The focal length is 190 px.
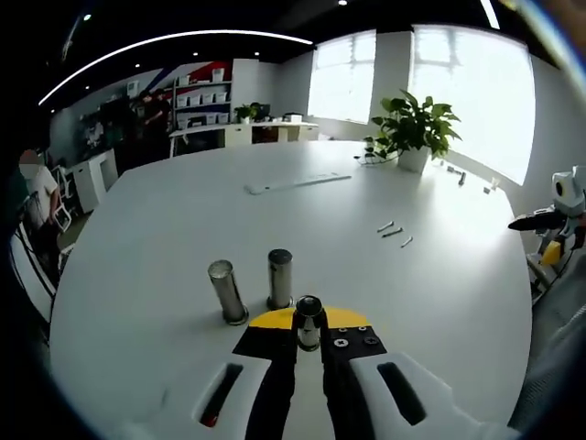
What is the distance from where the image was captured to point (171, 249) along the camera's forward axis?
0.741ft

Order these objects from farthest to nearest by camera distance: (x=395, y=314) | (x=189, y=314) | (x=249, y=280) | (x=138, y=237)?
1. (x=138, y=237)
2. (x=249, y=280)
3. (x=395, y=314)
4. (x=189, y=314)

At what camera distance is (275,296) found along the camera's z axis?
0.164 m

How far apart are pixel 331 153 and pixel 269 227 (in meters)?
0.627

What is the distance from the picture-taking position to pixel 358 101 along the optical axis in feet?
9.121

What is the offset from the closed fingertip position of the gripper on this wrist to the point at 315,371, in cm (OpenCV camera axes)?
(0.5, 6.1, 0.9)

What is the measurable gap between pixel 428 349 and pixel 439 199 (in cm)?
49.7

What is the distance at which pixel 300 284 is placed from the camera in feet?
0.676

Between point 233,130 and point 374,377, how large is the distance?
9.465 ft

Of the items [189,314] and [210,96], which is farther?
[210,96]

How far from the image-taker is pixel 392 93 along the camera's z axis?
210.4 cm

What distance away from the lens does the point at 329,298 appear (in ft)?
0.632

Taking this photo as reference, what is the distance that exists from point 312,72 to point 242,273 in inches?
181.82

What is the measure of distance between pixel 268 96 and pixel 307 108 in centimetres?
159.4

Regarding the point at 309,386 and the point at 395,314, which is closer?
the point at 309,386

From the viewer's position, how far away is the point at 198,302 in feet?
0.547

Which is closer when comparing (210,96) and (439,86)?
(439,86)

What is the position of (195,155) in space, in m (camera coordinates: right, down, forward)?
(-0.473, -0.296, 0.706)

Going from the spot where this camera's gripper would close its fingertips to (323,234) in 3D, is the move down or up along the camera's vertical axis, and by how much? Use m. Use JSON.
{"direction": "up", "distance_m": 0.044}

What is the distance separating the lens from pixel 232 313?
0.489 ft

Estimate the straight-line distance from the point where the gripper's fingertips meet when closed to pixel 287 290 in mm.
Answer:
51

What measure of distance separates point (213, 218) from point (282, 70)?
18.803 ft

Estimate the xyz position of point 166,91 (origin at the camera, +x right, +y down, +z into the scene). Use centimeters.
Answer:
(-337.7, -322.3, 295.7)

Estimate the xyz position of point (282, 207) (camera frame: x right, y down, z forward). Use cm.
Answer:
(-4.1, -3.0, 35.2)

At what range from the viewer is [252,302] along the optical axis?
7.05 inches

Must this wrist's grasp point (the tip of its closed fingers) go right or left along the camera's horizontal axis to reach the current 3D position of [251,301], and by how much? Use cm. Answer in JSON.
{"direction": "left", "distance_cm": 5.8}

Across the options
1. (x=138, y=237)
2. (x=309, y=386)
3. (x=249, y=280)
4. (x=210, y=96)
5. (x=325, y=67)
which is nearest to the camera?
(x=309, y=386)
